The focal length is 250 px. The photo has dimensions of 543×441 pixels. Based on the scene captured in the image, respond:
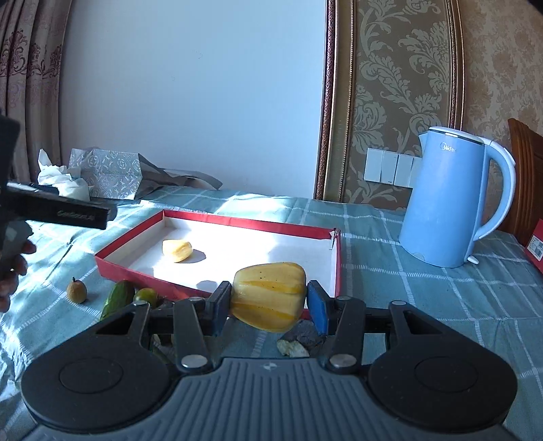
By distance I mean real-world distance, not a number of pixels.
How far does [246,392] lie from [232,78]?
2.677ft

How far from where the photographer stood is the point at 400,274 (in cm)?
34.8

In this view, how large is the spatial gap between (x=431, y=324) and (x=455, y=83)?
74.8cm

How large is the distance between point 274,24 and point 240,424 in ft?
2.78

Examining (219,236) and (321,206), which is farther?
(321,206)

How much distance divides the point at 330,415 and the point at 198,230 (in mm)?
419

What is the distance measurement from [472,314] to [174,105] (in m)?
0.95

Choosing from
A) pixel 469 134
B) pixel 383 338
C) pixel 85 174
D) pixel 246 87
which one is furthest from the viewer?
pixel 246 87

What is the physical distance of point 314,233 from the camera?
1.320 feet

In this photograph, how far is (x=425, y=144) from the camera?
0.38m

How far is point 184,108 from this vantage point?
2.489 feet

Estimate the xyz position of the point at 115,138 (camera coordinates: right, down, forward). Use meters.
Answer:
(-0.624, -0.357, 0.860)

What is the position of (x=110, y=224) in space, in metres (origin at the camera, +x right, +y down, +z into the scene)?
(-0.324, -0.002, 0.449)

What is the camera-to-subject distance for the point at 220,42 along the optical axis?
25.51 inches

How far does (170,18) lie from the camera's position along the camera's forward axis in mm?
634

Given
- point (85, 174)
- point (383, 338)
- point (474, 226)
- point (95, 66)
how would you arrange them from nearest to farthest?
point (383, 338) → point (474, 226) → point (85, 174) → point (95, 66)

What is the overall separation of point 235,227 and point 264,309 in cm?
31.1

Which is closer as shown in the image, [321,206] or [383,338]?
[383,338]

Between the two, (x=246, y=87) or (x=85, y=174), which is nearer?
(x=85, y=174)

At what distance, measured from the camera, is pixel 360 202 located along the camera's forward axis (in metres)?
0.68

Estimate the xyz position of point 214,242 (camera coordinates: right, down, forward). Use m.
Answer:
(-0.088, 0.027, 0.404)

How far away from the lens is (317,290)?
4.52 inches

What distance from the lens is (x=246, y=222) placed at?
1.389 ft
